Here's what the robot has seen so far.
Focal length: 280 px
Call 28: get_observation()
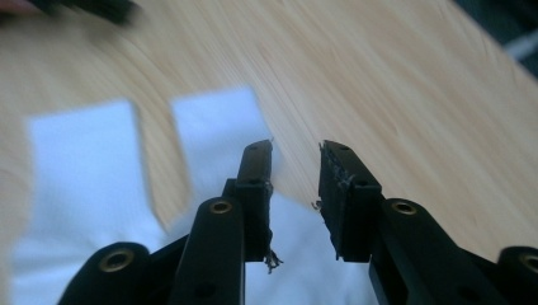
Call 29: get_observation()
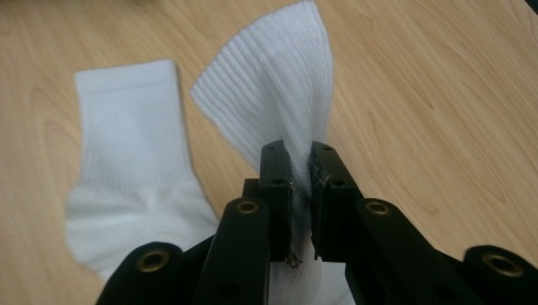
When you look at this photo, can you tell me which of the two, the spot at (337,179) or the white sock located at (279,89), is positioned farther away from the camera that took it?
The white sock located at (279,89).

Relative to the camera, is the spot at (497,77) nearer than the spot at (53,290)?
No.

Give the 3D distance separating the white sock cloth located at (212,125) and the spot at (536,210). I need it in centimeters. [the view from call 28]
Around 30 cm.

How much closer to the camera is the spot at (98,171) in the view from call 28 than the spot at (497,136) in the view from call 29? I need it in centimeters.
5 cm.

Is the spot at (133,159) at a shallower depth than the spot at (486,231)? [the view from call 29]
Yes.

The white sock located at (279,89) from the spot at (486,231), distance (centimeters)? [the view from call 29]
Around 23 cm.

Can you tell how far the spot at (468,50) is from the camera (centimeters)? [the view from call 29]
Around 28 cm.

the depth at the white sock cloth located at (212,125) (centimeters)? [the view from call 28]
Around 23 cm.

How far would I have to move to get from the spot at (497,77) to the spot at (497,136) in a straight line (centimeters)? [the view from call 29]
Around 7 cm.

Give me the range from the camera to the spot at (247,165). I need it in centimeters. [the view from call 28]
Around 9 cm.

